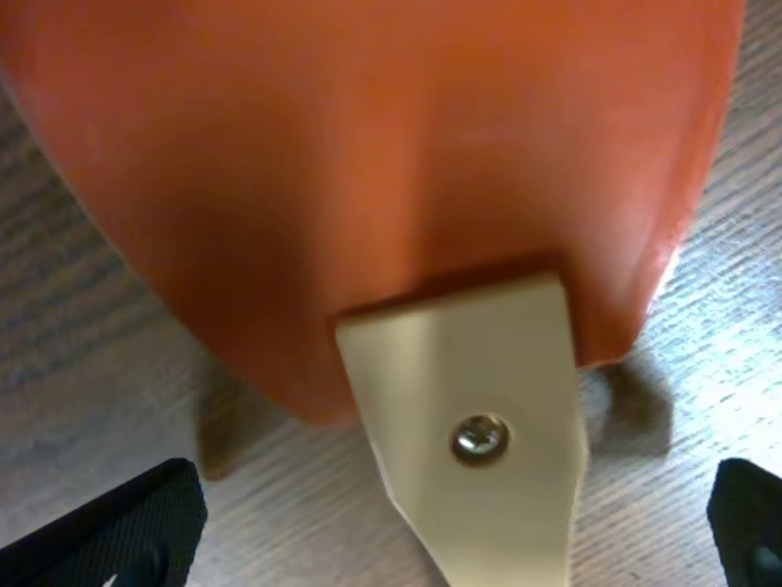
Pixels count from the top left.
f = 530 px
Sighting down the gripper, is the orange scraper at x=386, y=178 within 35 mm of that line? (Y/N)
N
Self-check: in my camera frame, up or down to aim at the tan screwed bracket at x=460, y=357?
up
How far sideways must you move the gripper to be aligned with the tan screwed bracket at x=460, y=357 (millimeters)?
right by 2 mm
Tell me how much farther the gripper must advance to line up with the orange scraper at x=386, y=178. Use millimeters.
approx. 6 mm
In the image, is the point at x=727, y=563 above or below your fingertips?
below
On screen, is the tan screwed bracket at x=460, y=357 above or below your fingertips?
above
